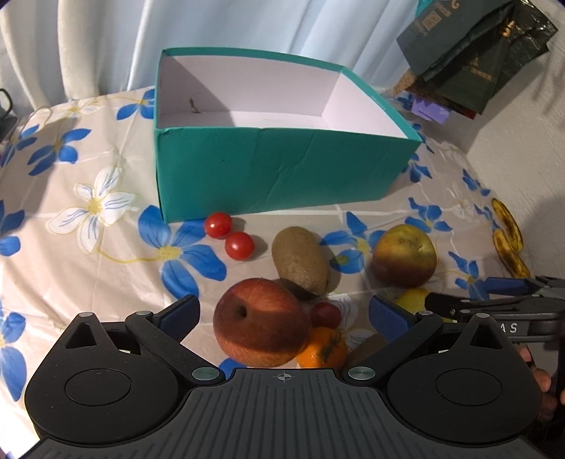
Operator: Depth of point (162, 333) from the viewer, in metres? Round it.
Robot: 0.08
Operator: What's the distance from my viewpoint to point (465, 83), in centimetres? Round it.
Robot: 35
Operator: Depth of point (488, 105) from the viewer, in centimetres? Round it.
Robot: 47
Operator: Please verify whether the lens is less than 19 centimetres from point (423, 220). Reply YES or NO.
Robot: NO
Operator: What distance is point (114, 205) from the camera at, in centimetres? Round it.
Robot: 23
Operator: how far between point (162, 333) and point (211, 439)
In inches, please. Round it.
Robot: 2
